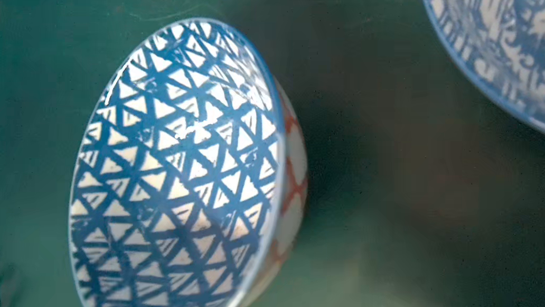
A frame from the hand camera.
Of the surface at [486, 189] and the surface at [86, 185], the surface at [86, 185] is higher.
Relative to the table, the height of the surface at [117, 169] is 46 mm.
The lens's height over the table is 149 mm.
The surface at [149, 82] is 45 mm above the table.
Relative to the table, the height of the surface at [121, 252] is 50 mm.
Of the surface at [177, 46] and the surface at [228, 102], the surface at [177, 46] is higher.
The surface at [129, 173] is 42 mm above the table.
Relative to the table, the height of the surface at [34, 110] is 0 mm.
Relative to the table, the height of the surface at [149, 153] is 37 mm.
